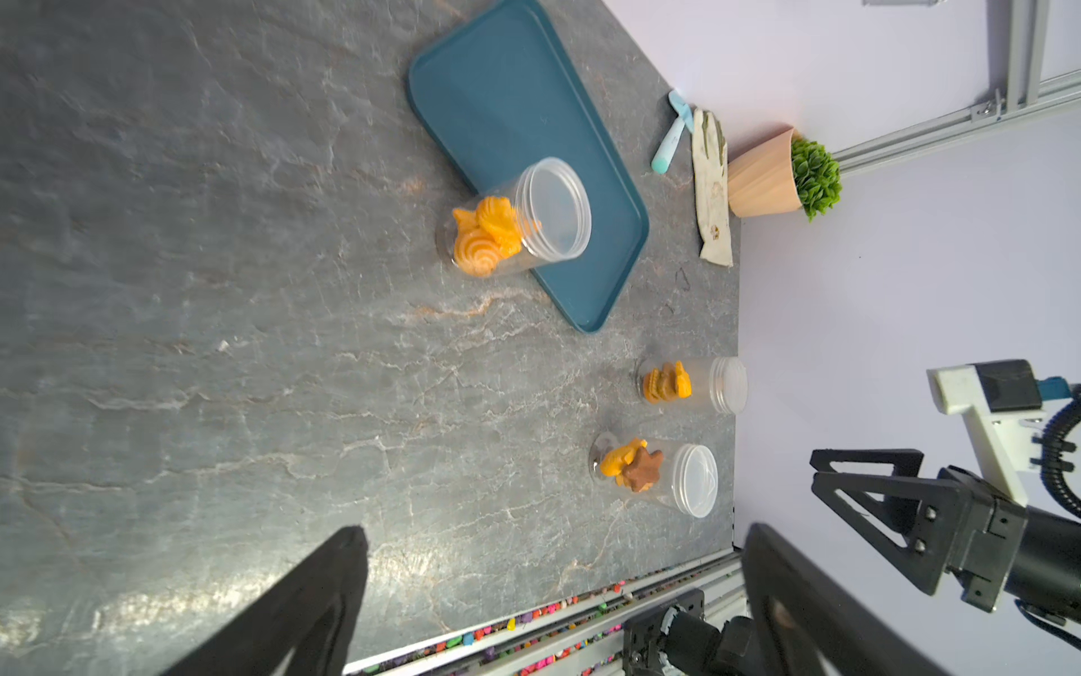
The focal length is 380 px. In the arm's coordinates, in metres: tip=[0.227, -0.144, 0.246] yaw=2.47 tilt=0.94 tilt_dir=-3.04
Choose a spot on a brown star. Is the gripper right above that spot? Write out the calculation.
Brown star: at (643, 471)
Where the gripper would land: (310, 446)
Offset right in the image ≈ 0.295 m
Offset up in the image ≈ -0.047 m
Image right, in the arm's axes = (cos(yaw), sin(yaw)) = (cos(2.47), sin(2.47)) = (-0.783, 0.622)
Image up, in the arm's axes = (-sin(yaw), cos(yaw)) = (-0.622, -0.783)
Move = offset right × image right + offset up × image up = 0.295 × (-0.783, 0.622) + (-0.047) × (-0.622, -0.783) = (-0.202, 0.220) m
Target = tip + move = (0.227, -0.144) + (-0.202, 0.220) = (0.025, 0.076) m
Distance to move = √((-0.202)² + 0.220²) = 0.299 m
Lined up (within 0.02 m)? 0.299 ≥ 0.02, so no
